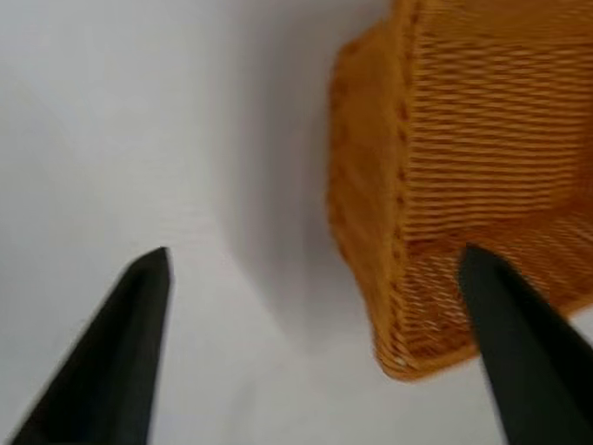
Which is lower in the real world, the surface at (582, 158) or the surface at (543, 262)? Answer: The surface at (582, 158) is lower.
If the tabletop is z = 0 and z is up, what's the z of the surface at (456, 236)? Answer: Its height is 17 millimeters.
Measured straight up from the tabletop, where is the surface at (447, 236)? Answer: It's 15 millimeters up.
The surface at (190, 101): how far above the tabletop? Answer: Its height is 0 millimeters.
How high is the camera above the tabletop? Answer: It's 264 millimeters up.
